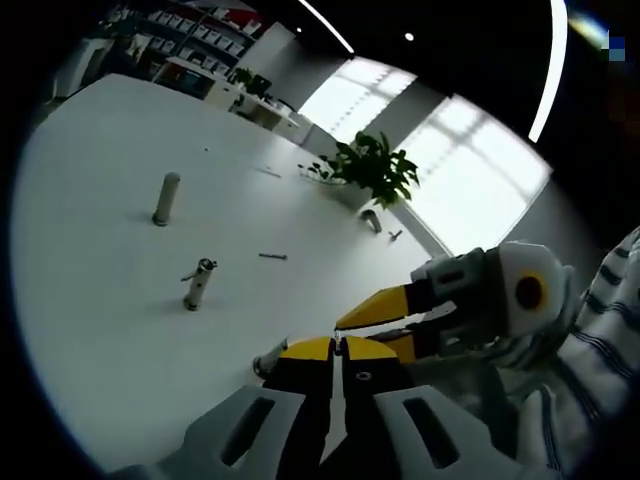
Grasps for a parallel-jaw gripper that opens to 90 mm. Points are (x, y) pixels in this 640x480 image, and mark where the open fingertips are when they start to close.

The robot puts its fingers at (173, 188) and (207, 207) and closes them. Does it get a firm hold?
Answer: No

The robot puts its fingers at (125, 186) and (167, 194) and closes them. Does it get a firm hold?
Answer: No

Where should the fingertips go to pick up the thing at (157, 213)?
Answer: [[151, 193], [181, 202]]

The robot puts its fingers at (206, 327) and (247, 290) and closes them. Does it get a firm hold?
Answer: No

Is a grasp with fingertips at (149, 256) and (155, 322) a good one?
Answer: No

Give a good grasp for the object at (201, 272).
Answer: [[185, 264], [209, 309]]

